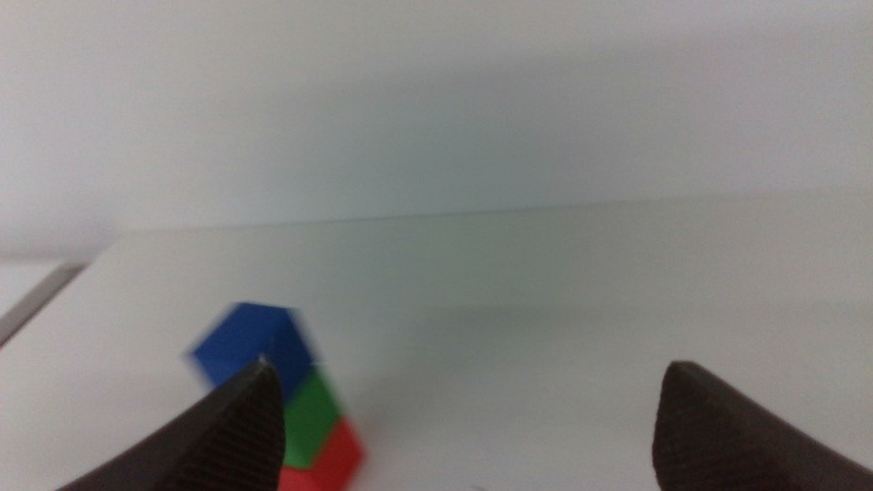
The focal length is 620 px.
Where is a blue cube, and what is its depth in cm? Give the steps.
Position in the image: (255, 333)
Endpoints: (207, 337), (312, 361)
Size in the image = √((312 - 207)² + (361 - 337)²) = 108 px
True size ≈ 6.8 cm
Depth = focal length · true size / size in the image = 620 · 6.8 / 108 = 39.0 cm
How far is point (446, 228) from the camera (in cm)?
66.1
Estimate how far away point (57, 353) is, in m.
0.63
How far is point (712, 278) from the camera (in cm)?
52.7
